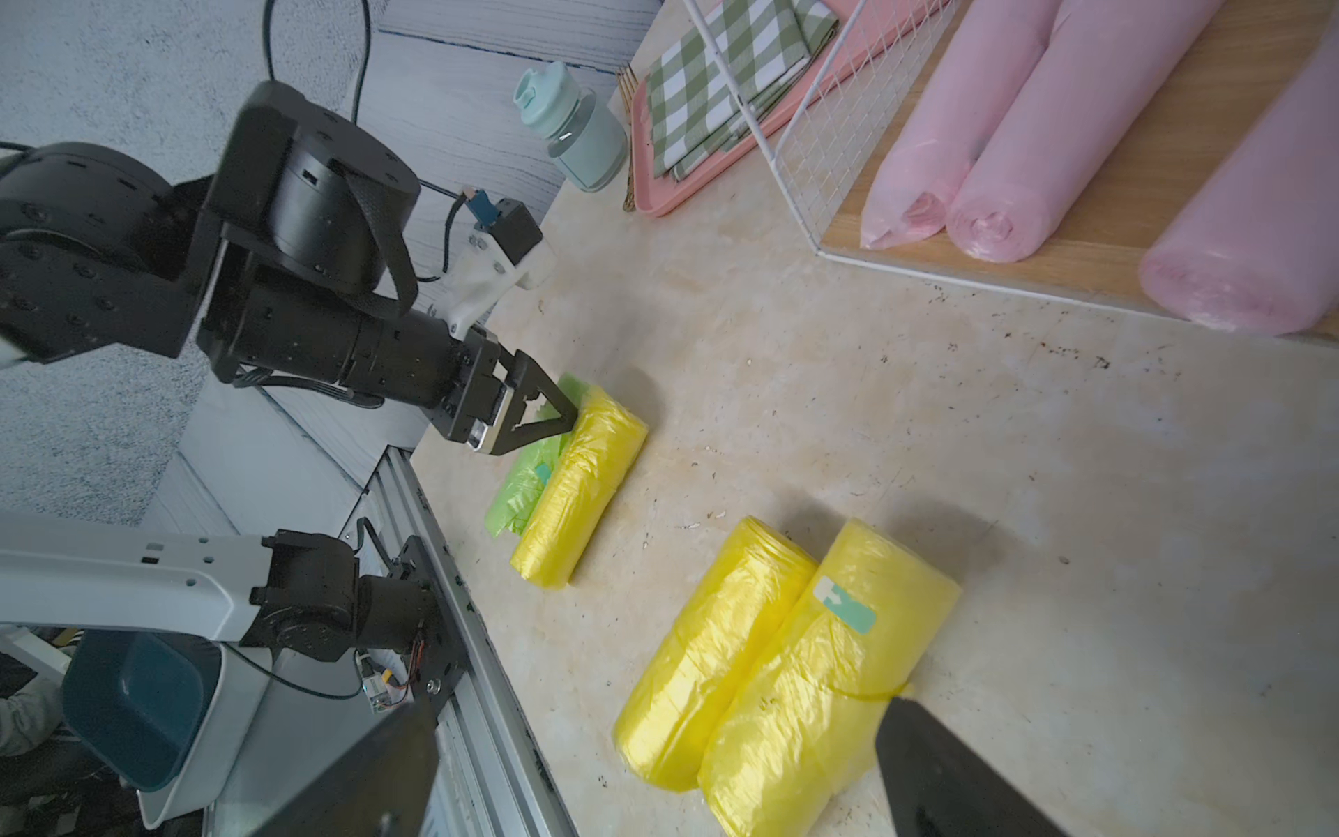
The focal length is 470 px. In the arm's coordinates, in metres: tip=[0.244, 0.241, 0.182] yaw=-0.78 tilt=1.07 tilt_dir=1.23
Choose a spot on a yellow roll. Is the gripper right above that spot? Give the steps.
Yellow roll: pixel (746, 594)
Going straight down, the gripper lands at: (860, 706)
Error right in the picture ≈ -0.046 m
Error up in the picture ≈ 0.044 m
Picture right, in the arm's axes = (cos(yaw), sin(yaw)) = (cos(-0.78), sin(-0.78)) = (0.711, -0.703)
Picture up, in the arm's axes = (-sin(yaw), cos(yaw)) = (0.703, 0.711)
Move = error right · picture right + error up · picture up = -0.046 · (0.711, -0.703) + 0.044 · (0.703, 0.711) = (-0.002, 0.064) m
Target = tip + move = (0.244, 0.241) + (-0.002, 0.064) = (0.242, 0.305) m
Length of the move = √((-0.002)² + 0.064²) = 0.064 m
Lined up (within 0.02 m)? 0.064 ≥ 0.02, so no
